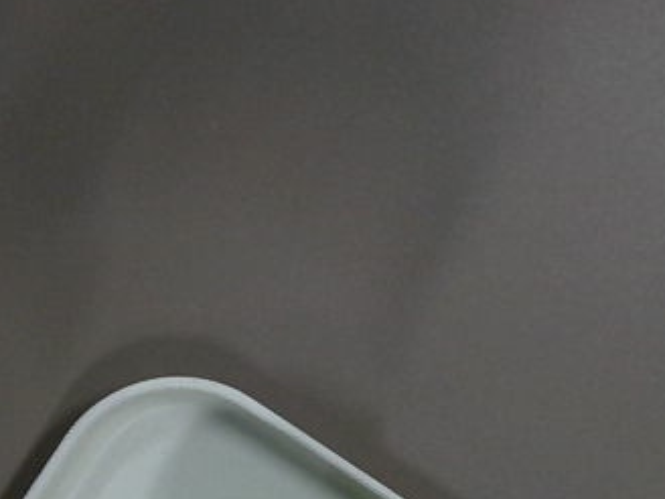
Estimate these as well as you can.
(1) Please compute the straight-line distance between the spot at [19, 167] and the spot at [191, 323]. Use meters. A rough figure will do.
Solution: About 0.06 meters.
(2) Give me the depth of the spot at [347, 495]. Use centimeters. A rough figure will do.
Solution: 25 centimeters.
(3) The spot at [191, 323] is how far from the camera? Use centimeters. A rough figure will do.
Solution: 25 centimeters or so.
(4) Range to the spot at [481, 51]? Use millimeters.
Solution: It's 264 millimeters away.
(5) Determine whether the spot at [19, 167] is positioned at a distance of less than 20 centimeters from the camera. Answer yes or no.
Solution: no
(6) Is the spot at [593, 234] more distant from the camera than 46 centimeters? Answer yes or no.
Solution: no
